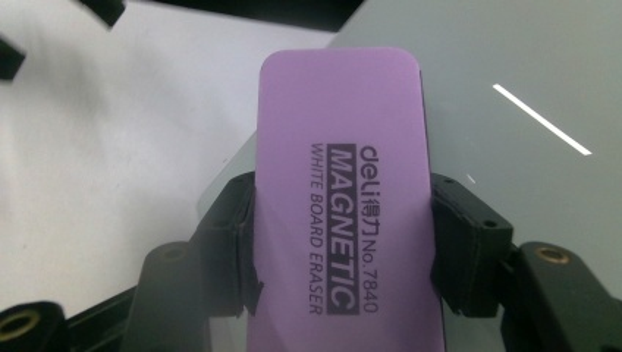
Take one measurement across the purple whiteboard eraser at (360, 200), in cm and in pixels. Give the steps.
Physical size ≈ 4.4 cm
Endpoints: (255, 200), (430, 200)
Apparent size = 430 − 255 = 175 px
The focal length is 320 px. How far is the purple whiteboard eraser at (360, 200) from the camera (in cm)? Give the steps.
Depth = focal length × physical size / apparent size = 320 × 4.4 / 175 = 8.0 cm
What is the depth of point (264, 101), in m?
0.088
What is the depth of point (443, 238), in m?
0.074
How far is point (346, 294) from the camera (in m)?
0.073
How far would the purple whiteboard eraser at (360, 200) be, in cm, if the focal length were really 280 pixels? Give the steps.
Depth = focal length × physical size / apparent size = 280 × 4.4 / 175 = 7.0 cm
